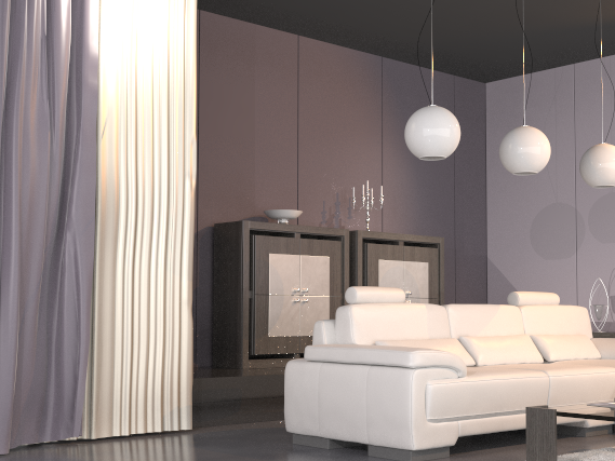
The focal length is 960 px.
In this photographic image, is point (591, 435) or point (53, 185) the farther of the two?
point (591, 435)

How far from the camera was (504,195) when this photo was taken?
30.7ft

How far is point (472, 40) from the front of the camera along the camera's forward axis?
26.6 feet

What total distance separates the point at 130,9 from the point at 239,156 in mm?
2121

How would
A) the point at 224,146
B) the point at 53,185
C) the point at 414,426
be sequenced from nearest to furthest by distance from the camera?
the point at 414,426 < the point at 53,185 < the point at 224,146

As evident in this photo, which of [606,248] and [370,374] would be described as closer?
[370,374]

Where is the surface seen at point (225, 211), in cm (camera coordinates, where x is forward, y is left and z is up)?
(733, 63, 15)

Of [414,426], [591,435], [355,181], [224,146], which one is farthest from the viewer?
[355,181]

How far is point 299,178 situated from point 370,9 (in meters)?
1.48

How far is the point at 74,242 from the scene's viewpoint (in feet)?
16.5

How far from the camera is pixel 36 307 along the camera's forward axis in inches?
191

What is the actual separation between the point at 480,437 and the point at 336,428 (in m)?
1.05

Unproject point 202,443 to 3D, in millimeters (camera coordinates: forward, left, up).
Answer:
(5127, 566, -1149)

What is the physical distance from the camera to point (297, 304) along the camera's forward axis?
23.7 ft

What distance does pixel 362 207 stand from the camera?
8336 millimetres

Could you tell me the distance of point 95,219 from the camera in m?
5.28

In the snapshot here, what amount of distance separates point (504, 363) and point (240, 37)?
3.38 meters

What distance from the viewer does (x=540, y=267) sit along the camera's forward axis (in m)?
8.98

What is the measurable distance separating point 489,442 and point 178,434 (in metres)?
1.76

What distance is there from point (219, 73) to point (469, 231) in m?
3.20

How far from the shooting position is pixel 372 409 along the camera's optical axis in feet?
15.3

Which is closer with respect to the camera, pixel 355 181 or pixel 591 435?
pixel 591 435

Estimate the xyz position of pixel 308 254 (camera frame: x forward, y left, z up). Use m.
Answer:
(7.33, -0.01, -0.18)
